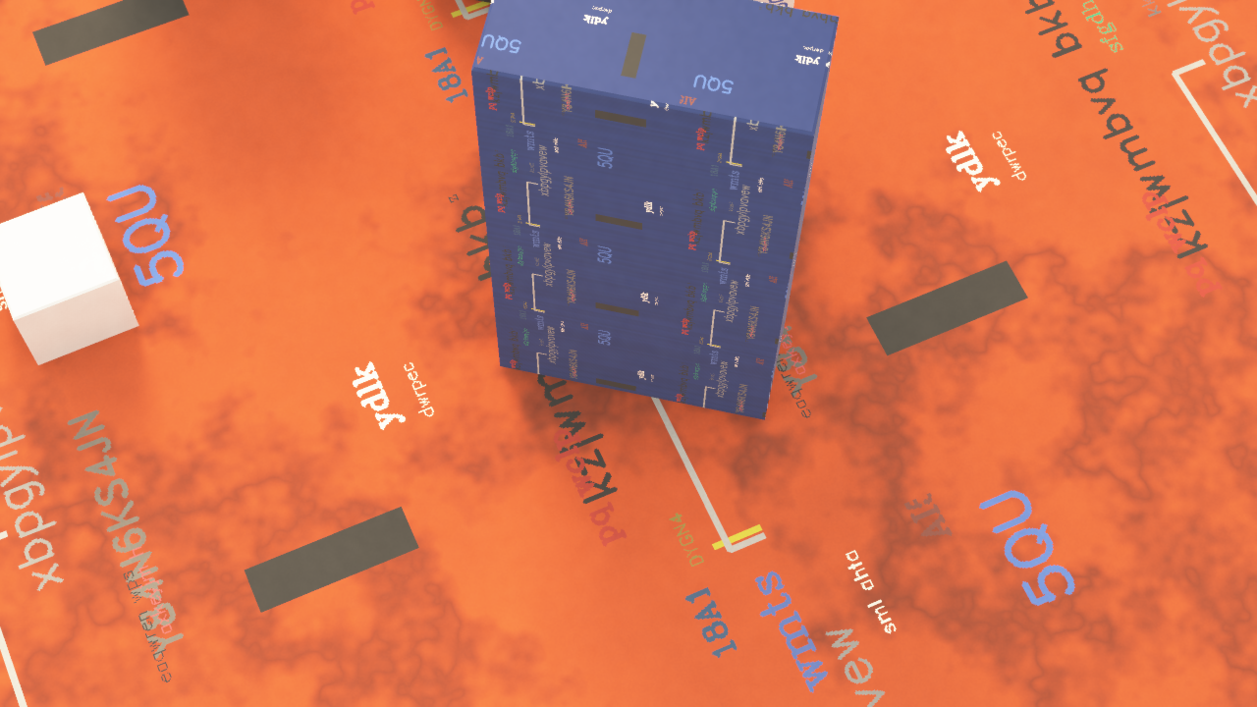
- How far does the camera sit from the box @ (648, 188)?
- ~60.3cm
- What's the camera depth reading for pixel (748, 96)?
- ~56.4cm
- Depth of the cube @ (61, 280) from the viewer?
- ~70.6cm
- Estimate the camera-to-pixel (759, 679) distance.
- ~68.9cm
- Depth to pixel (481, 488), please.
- ~71.5cm
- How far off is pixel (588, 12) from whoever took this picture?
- ~57.4cm
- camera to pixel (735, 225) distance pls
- ~61.1cm
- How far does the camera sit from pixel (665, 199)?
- ~60.6cm
